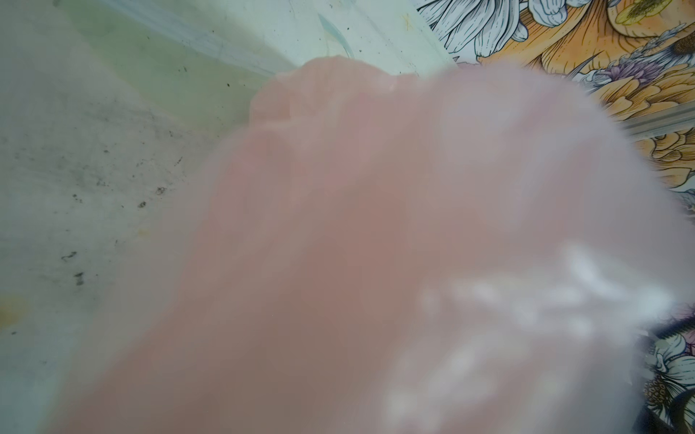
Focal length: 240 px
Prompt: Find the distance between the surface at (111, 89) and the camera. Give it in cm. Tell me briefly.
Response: It's about 13.6 centimeters away.

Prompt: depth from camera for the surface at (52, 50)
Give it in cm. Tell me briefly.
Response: Close to 12.4 centimeters.

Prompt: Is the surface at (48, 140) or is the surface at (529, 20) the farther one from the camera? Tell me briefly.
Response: Looks like the surface at (529, 20).

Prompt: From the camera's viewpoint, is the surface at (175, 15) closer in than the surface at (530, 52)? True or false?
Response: true

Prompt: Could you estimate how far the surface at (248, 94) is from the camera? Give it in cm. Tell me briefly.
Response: Depth: 18.8 centimeters.

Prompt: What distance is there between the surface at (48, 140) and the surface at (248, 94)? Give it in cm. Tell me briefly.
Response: approx 11.2 centimeters

